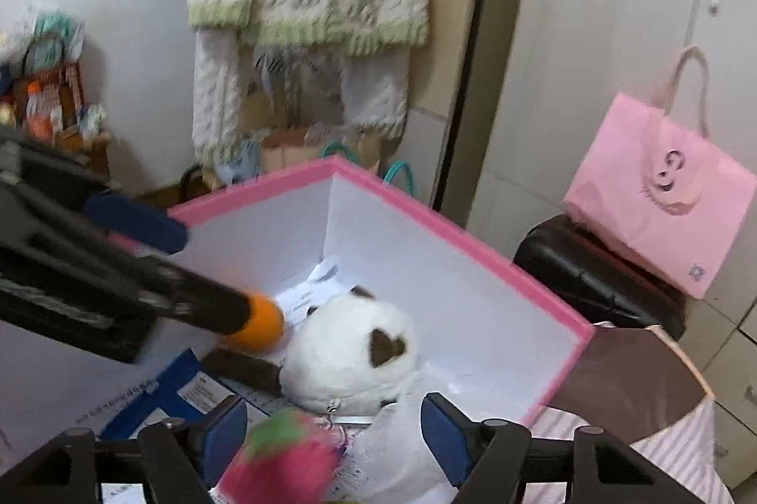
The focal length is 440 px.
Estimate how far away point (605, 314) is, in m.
0.652
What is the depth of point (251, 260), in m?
0.297
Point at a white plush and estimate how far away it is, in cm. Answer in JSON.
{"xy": [327, 374], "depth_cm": 23.3}
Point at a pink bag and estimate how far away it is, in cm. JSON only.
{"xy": [667, 202], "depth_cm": 56.6}
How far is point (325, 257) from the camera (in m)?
0.353
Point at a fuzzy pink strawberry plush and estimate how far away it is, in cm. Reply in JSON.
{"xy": [279, 477], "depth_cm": 18.5}
